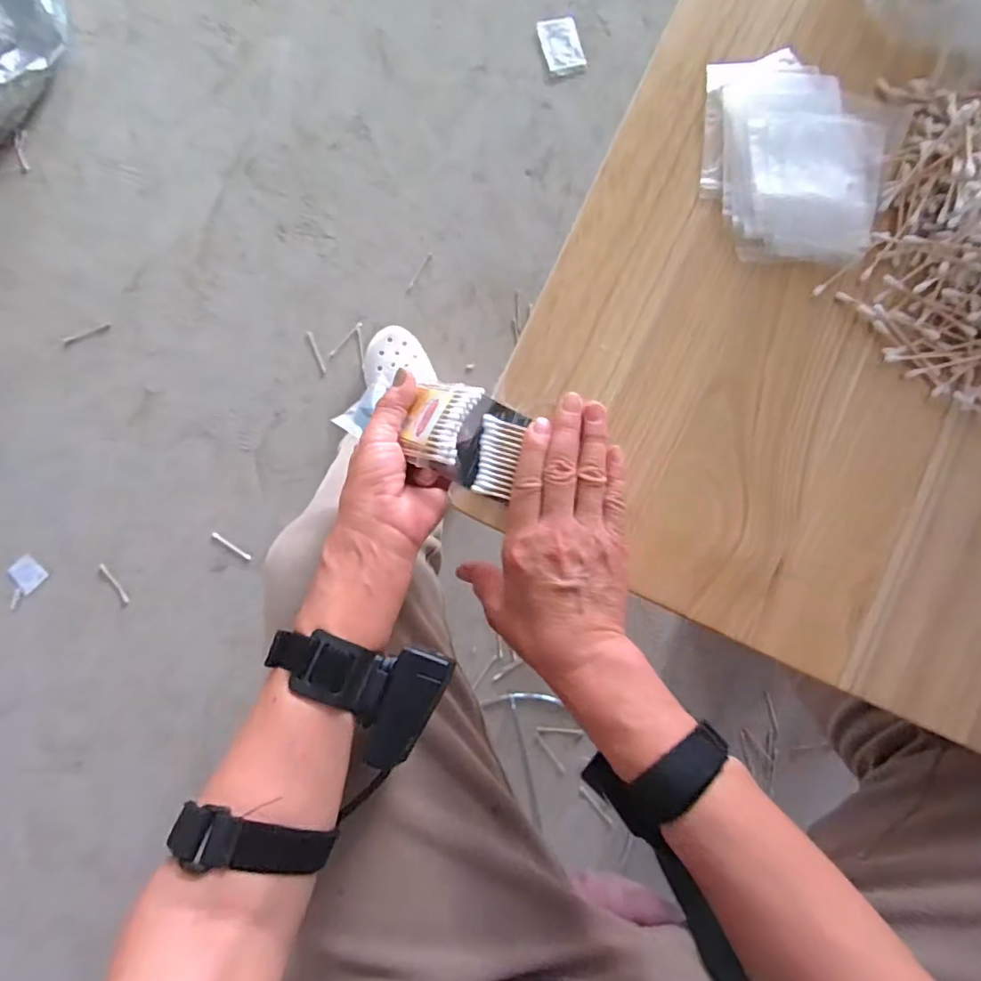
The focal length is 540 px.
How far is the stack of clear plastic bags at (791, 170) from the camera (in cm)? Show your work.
Opposite edges: (786, 48), (786, 260)
True span ≈ 15.1 cm
Span in the image = 260 - 48 = 212 px
Depth = focal length × true span / span in the image = 540 × 15.1 / 212 = 38.5 cm
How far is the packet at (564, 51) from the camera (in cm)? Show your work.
Opposite edges: (552, 19), (569, 76)
True span ≈ 10.4 cm
Span in the image = √((569 - 552)² + (76 - 19)²) = 59 px
Depth = focal length × true span / span in the image = 540 × 10.4 / 59 = 95.2 cm
